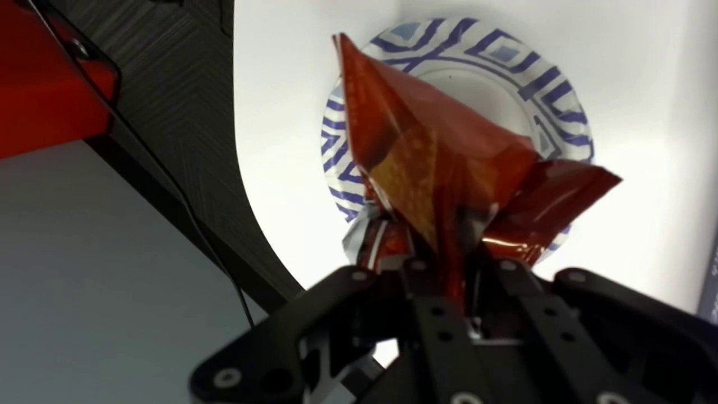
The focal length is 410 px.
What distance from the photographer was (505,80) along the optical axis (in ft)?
0.703

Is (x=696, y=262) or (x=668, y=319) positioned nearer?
(x=668, y=319)

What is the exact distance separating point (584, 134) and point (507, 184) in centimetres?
6.4

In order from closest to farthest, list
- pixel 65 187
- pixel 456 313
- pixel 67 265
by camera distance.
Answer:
pixel 456 313, pixel 67 265, pixel 65 187

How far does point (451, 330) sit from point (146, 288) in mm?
1546

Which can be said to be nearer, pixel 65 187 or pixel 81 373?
pixel 81 373

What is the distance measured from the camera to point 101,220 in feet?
4.916

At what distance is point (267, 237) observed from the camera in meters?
0.366

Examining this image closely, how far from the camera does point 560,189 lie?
0.151 m

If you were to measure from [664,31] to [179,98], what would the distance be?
5.141 feet

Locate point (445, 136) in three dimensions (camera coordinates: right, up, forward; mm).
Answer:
(30, 24, 150)

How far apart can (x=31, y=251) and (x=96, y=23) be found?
0.876m

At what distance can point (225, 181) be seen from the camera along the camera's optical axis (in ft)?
5.163

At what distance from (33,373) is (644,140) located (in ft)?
4.737

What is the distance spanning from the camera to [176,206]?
5.504 feet

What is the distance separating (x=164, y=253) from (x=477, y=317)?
1602mm

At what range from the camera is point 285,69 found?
294 millimetres

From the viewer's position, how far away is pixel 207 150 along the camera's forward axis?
60.89 inches

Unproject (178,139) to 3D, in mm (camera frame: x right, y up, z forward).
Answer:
(-711, 247, 1592)

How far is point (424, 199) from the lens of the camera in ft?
0.482

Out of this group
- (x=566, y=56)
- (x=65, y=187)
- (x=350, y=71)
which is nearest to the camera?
(x=350, y=71)

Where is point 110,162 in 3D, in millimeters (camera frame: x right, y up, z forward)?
(-1027, 166, 1677)

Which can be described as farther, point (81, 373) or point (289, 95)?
point (81, 373)
